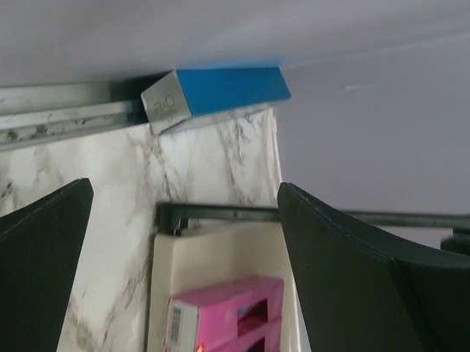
Depth of the deeper blue box at (216, 90) from the viewer? (Unit: inches) Tell me briefly.
Around 11.6 inches.
Tell me whether the deeper blue box at (216, 90) sits left of the fingers. (yes/no)
No.
